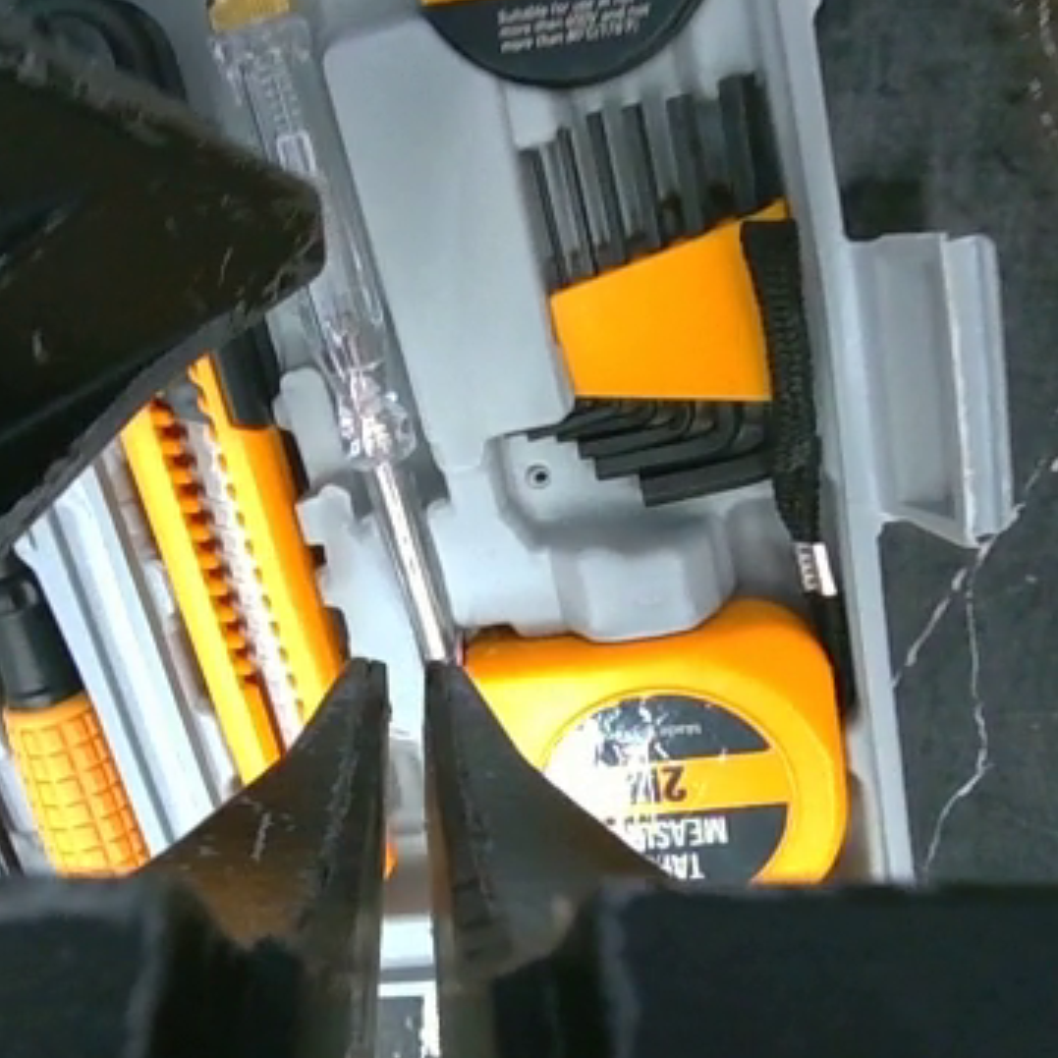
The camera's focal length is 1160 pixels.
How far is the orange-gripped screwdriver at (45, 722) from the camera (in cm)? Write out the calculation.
Actual size ≈ 1.7 cm
Edge pixels: (5, 739), (90, 705)
Size in the image = √((90 − 5)² + (739 − 705)²) = 92 px
Distance from the camera = focal length × actual size / size in the image = 1160 × 1.7 / 92 = 21.4 cm
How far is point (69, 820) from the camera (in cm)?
21.4
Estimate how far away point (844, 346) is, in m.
0.16
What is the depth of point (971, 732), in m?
0.21
